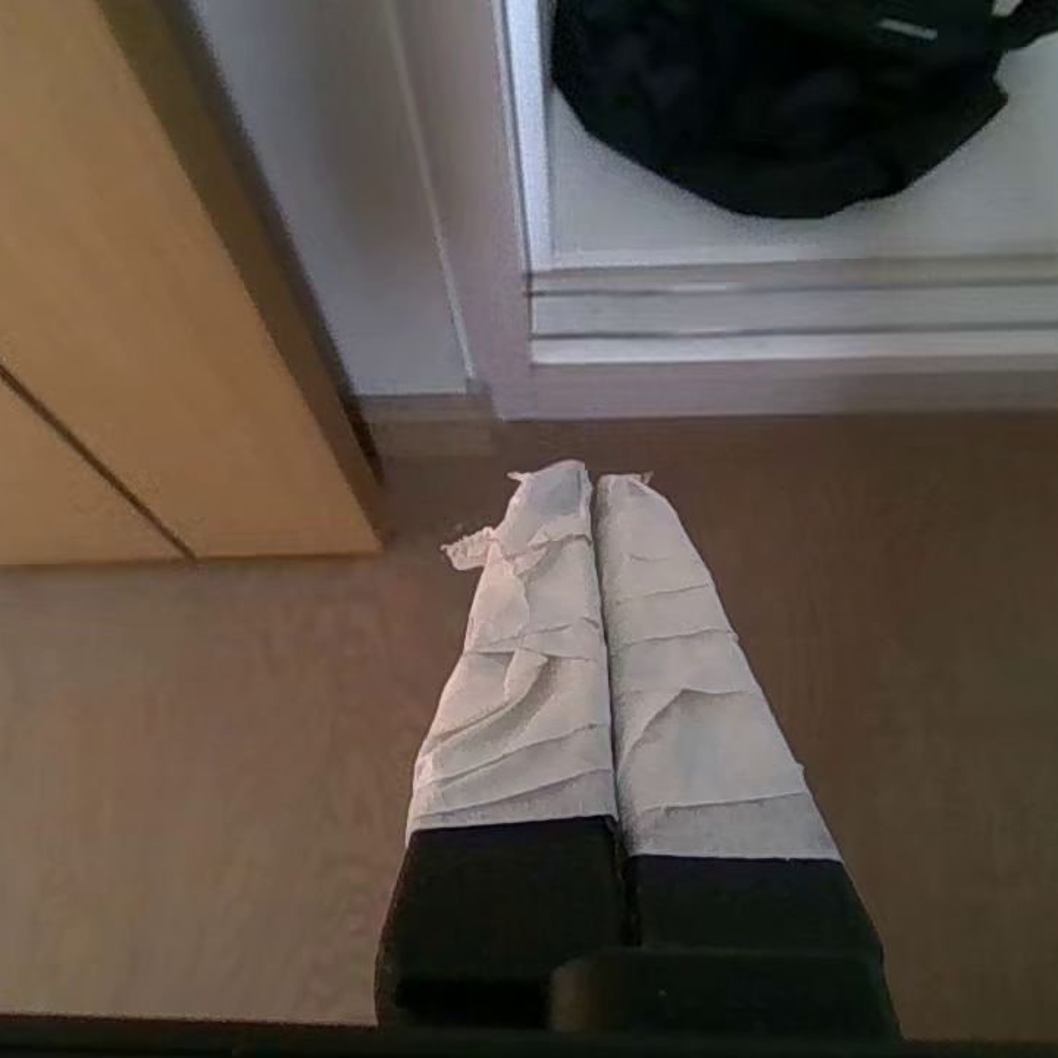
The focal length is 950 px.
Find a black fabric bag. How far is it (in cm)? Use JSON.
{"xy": [788, 105], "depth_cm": 68.6}
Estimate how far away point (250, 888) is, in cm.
66.6
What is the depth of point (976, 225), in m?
0.751
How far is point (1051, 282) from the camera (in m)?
0.726
